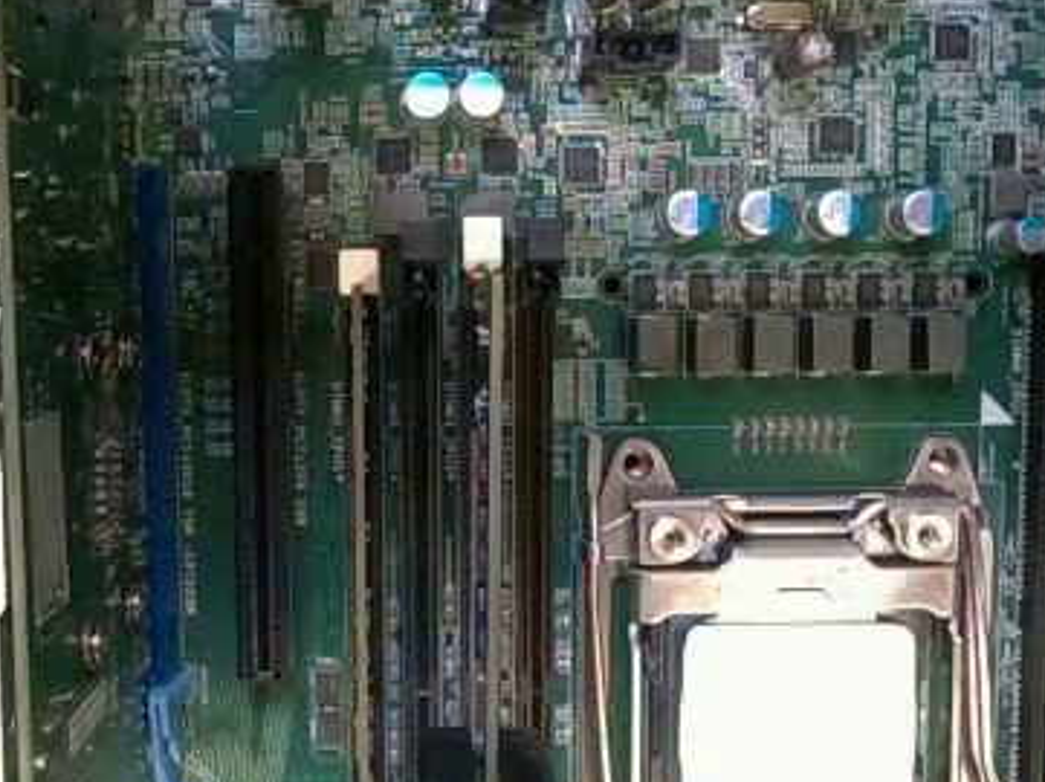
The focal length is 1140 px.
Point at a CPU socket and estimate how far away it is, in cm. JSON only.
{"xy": [797, 679], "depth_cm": 20.3}
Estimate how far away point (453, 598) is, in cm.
20.5
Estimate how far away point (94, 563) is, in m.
0.165
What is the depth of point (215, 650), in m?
0.209
